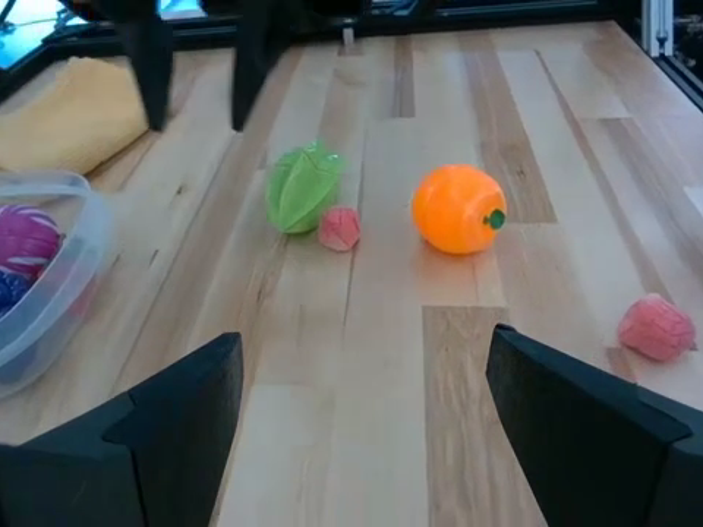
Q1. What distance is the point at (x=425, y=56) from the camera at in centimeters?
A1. Around 55.7 cm.

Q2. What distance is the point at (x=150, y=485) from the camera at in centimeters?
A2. Around 6.0 cm.

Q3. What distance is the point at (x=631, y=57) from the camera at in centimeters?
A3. Around 51.4 cm.

